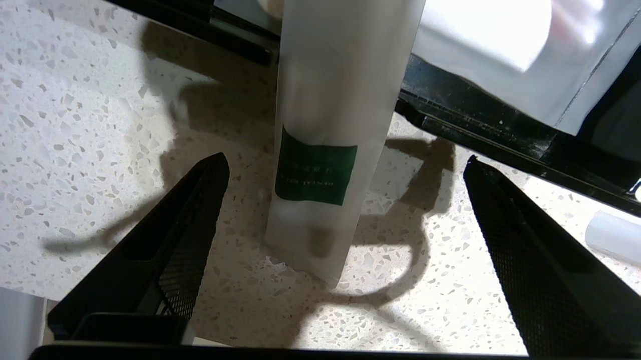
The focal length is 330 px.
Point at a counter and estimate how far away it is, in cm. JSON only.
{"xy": [75, 124], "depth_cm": 13.8}
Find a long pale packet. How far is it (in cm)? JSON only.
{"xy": [321, 144], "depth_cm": 9.9}
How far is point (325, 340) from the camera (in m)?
0.186
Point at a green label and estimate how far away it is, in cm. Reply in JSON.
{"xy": [315, 172], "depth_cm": 10.6}
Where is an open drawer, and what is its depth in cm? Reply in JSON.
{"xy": [501, 134], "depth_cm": 13.1}
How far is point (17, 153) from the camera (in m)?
0.142
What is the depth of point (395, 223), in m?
0.159
